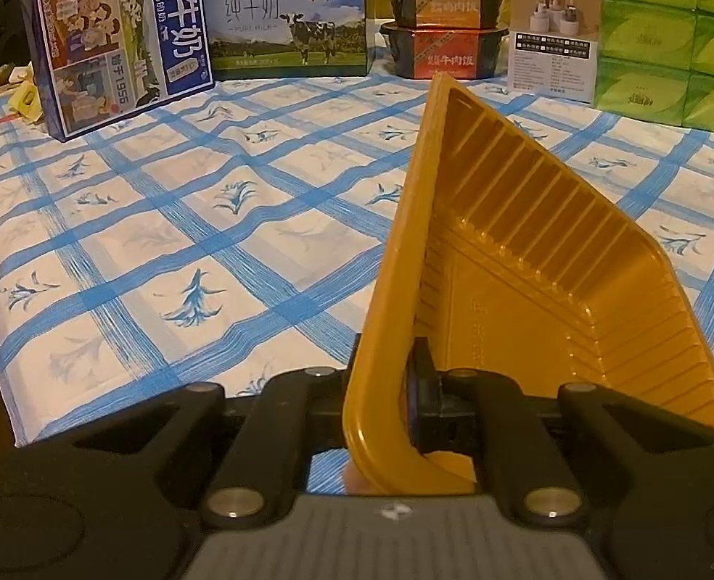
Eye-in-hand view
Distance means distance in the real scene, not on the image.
what is distance between point <388, 116> and point <281, 277>
Reply in plain English.
Straight line: 35.5 cm.

Depth to point <152, 135>, please. Reply in plain English.
Roughly 66.7 cm.

i need the depth for point <152, 217>
Reply in plain English.
That's 49.1 cm.

Is the separation between point <684, 123> and the camera under 40 cm? (yes/no)
No.

Is the separation between point <289, 60> and the camera under 200 cm? (yes/no)
Yes.

